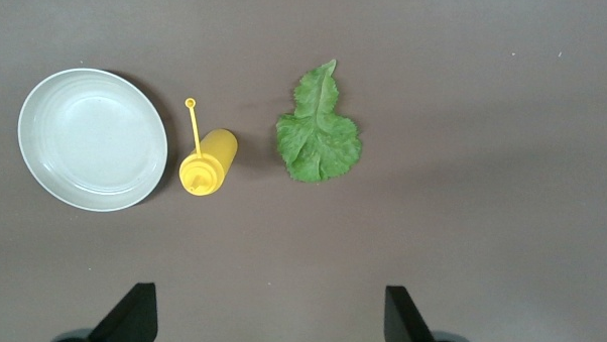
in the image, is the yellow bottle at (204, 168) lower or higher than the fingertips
higher
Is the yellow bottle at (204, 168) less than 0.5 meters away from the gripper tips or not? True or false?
true
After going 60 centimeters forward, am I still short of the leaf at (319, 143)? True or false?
false
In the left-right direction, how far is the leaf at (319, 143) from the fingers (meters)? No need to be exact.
0.04 meters to the right
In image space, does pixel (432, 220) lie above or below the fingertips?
above
